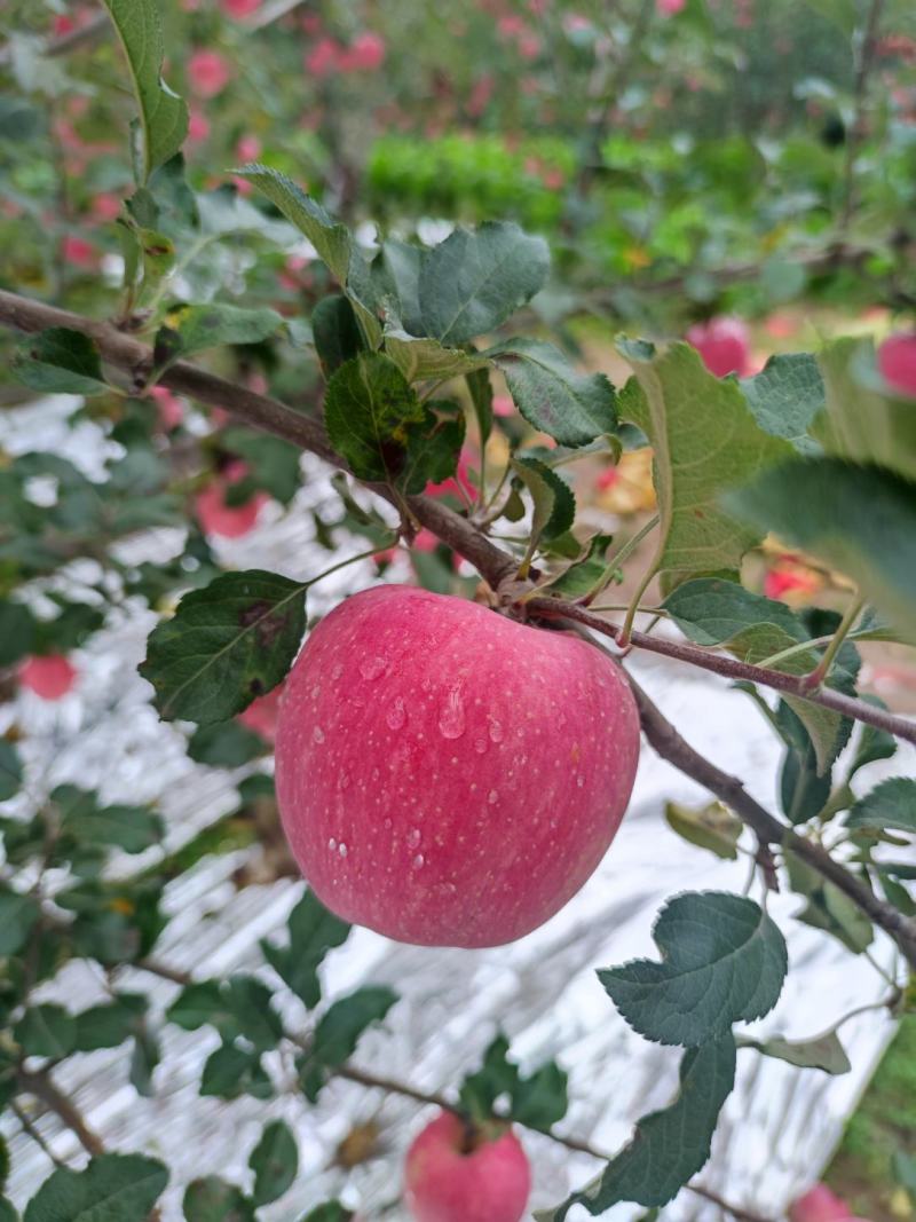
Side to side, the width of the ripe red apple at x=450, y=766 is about 81 millimeters.
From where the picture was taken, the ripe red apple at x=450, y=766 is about 339 millimeters away.
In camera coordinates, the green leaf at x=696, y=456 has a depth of 305 millimeters.
